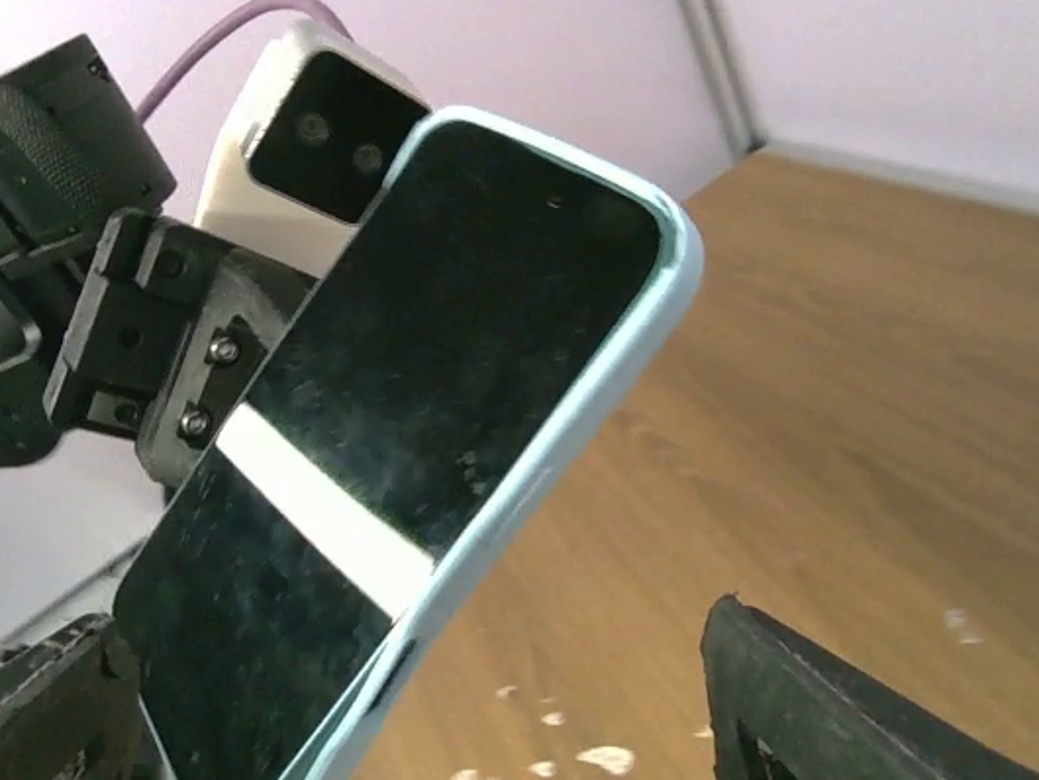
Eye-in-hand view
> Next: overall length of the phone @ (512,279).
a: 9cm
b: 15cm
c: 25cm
b
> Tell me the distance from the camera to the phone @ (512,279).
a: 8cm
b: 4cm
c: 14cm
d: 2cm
c
